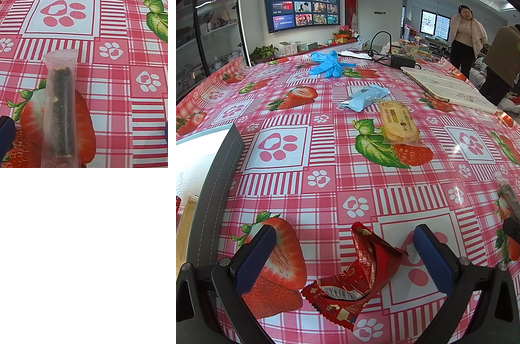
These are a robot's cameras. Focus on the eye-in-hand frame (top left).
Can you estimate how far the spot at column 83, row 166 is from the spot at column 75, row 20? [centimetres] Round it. The distance is about 13 cm.
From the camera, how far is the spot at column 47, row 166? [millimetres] Around 96 mm.
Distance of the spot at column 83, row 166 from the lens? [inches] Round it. 4 in.
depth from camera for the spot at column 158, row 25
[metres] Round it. Estimated at 0.16 m.
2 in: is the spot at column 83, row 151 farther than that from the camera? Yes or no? yes
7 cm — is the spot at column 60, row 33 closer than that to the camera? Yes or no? no
